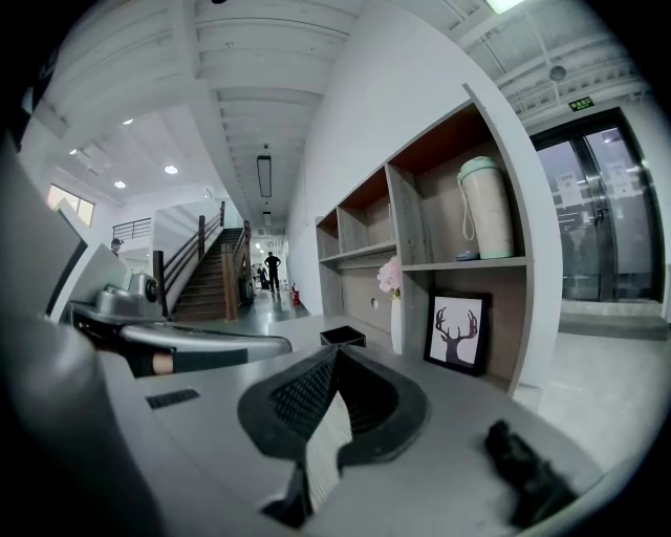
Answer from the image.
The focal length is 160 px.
Prompt: How much distance separates the camera from the box @ x=343, y=337? Use a full sentence.
Response: The box @ x=343, y=337 has a depth from the camera of 0.421 metres.

Prompt: How much distance separates the camera from point x=375, y=184? Use a full sentence.
Response: Point x=375, y=184 has a depth from the camera of 0.464 metres.

Prompt: How much distance separates the camera from point x=271, y=317? Use a full sentence.
Response: Point x=271, y=317 has a depth from the camera of 2.437 metres.

Prompt: How much distance separates the camera from point x=366, y=209? Use a full sentence.
Response: Point x=366, y=209 has a depth from the camera of 0.670 metres.

